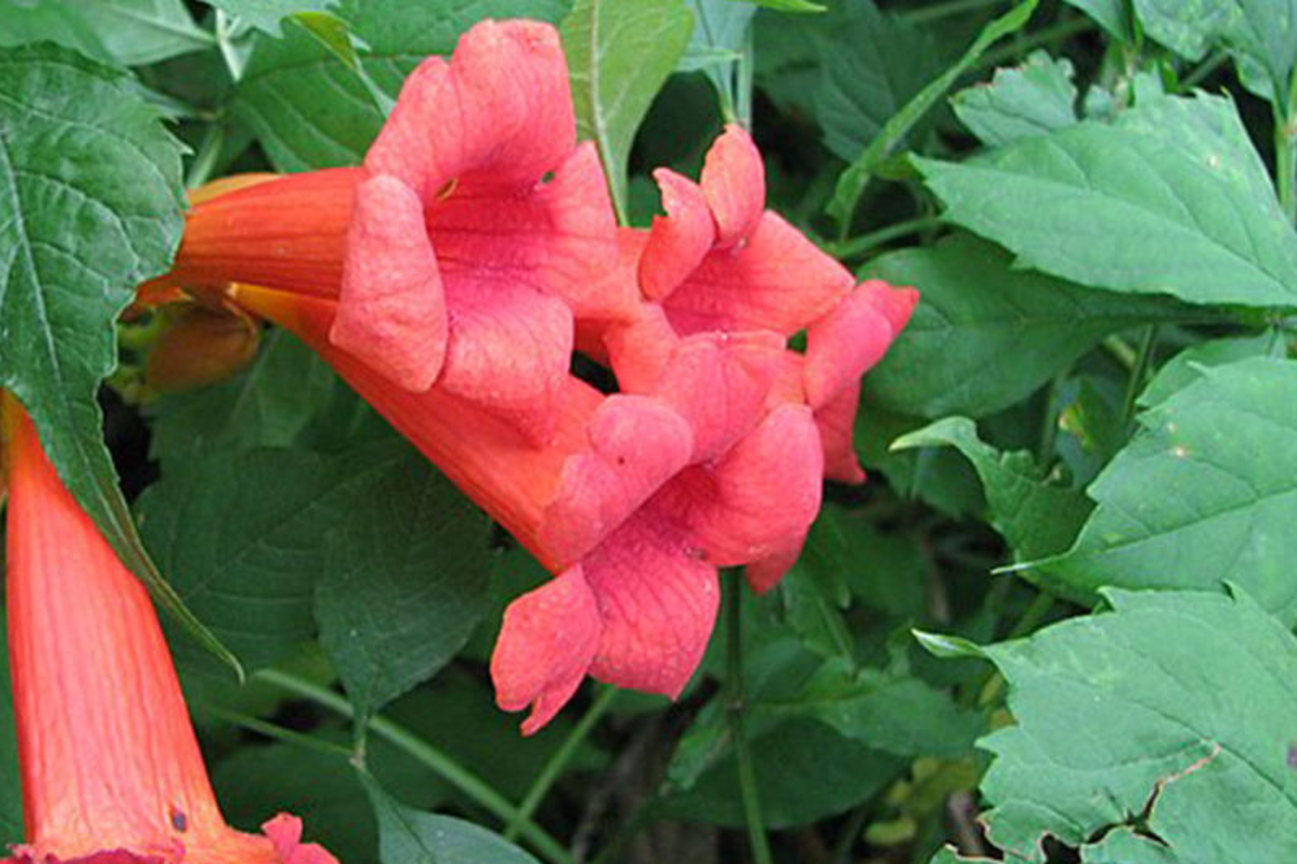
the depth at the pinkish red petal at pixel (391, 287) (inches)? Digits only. 14.2
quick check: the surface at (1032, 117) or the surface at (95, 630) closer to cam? surface at (95, 630)
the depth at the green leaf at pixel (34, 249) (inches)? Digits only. 14.6
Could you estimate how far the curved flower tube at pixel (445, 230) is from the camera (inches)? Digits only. 15.8
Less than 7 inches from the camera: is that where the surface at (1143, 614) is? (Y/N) N.
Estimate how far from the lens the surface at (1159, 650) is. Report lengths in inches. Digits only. 14.5
